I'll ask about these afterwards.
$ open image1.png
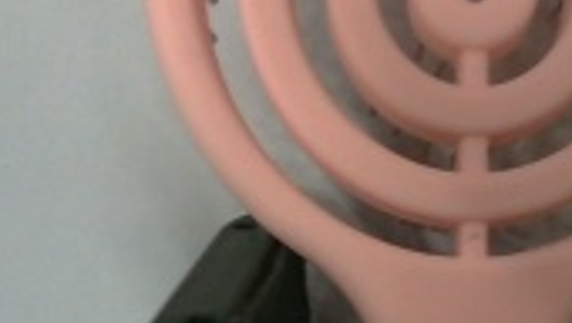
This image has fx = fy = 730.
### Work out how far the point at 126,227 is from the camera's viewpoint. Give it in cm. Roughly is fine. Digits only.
12

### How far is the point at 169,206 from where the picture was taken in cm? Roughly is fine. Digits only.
12

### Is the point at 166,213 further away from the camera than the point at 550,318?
Yes

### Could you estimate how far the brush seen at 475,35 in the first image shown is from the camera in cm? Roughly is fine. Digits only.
8

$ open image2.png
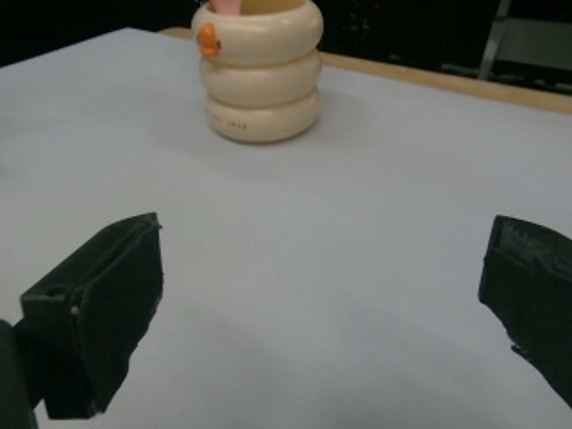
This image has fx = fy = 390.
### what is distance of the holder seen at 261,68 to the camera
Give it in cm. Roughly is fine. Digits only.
29

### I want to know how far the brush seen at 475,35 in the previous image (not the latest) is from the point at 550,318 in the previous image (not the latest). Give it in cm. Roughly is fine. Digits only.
3

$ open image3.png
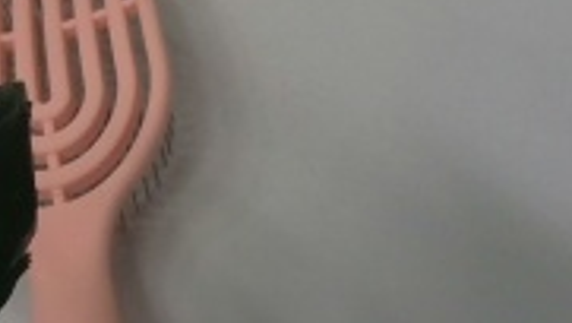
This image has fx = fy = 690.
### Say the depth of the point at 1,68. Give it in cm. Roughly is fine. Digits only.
19

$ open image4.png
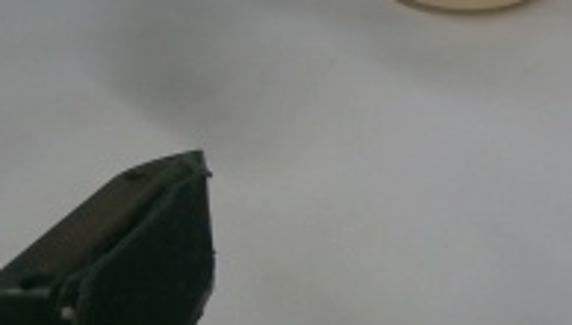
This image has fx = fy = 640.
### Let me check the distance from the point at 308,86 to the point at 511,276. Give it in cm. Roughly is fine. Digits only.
11

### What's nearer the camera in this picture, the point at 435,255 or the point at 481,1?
point at 435,255

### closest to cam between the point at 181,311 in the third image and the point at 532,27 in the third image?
point at 181,311 in the third image

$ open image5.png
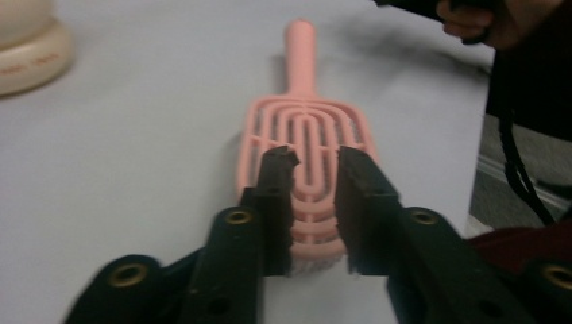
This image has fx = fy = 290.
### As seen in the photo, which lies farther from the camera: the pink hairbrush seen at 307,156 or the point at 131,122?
point at 131,122

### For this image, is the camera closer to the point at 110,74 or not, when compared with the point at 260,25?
Yes

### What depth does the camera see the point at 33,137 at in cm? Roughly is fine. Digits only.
19

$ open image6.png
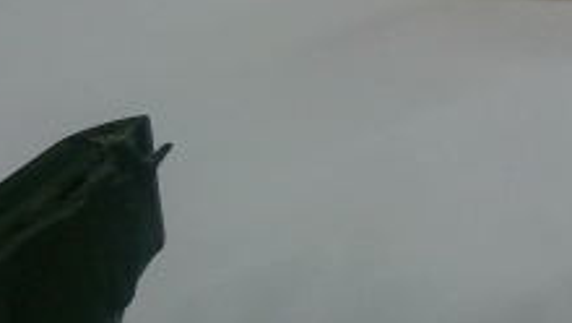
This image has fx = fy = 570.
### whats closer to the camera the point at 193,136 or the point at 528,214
point at 528,214

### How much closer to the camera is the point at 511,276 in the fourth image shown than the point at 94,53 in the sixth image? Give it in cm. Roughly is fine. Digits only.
11

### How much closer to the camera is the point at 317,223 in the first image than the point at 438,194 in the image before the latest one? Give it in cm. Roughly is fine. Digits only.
12

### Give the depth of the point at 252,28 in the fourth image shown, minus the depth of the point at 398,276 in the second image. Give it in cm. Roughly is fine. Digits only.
7

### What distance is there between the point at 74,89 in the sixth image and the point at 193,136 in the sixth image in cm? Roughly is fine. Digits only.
7

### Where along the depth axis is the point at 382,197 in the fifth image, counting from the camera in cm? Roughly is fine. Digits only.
8

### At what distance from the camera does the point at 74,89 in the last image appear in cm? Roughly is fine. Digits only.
27

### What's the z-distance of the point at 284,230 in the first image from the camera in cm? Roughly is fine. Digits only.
7

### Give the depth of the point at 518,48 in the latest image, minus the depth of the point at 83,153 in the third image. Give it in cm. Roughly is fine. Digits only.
7

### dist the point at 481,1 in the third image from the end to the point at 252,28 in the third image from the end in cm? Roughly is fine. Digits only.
10

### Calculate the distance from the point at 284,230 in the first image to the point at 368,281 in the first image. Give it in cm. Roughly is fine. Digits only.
1

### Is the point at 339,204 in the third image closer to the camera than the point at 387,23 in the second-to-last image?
Yes

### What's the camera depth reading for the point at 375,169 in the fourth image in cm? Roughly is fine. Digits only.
22

